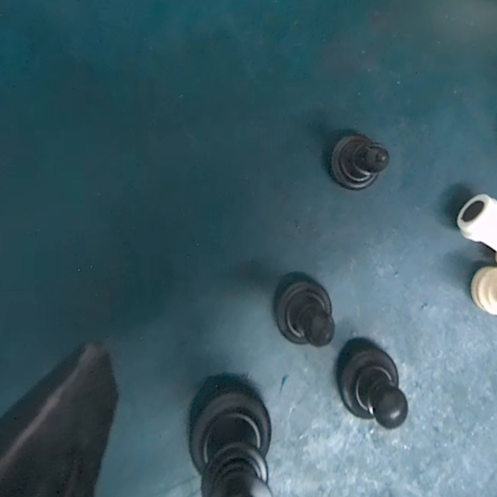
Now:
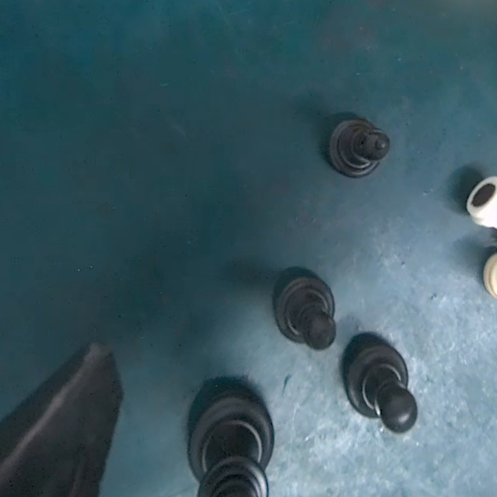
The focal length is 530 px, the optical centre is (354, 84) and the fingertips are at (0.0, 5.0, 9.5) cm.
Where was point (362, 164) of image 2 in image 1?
[361, 176]
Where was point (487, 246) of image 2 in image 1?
[475, 260]
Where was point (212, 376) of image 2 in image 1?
[213, 373]
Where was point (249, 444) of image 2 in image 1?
[249, 433]
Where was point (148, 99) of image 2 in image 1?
[164, 109]
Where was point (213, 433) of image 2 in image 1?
[215, 425]
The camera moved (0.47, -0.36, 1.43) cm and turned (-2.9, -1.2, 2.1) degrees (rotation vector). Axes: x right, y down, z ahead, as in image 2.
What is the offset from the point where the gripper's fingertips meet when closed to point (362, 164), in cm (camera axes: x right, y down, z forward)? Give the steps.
Same point in image 1: (361, 176)
Lens distortion: small
Without the rotation = (361, 176) rotated by (2.9, 1.2, -2.1) degrees = (375, 148)
Shift in y = 148 - 164 = -16 px
Pixels from centre = 148 - 84 = 64 px
Depth = (focal length * move down - pixels from centre * move ahead) / shift = (530 * (-0.36) - 64 * 1.43) / (-16) = (-190.8 - 91.52) / (-16) = -282.32 / (-16) = 17.6 cm
Right of the camera ~ 0.2 cm
Down from the camera ~ 2.5 cm
From the fingertips = (right, down, depth) - fingertips = (0.2, 2.5, 17.6) - (0.0, 5.0, 9.5) = (0.2, -2.5, 8.1) cm
Between the fingers? no
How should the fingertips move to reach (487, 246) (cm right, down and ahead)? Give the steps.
Same point in image 1: (475, 260)
Lens distortion: small, but non-square pixels can throw off triangulation
Depth ~ 19.0 cm
Right of the camera ~ 4.8 cm
Down from the camera ~ 5.4 cm
From the fingertips = (right, down, depth) - fingertips = (4.8, 5.4, 19.0) - (0.0, 5.0, 9.5) = (4.8, 0.4, 9.5) cm
Between the fingers? no
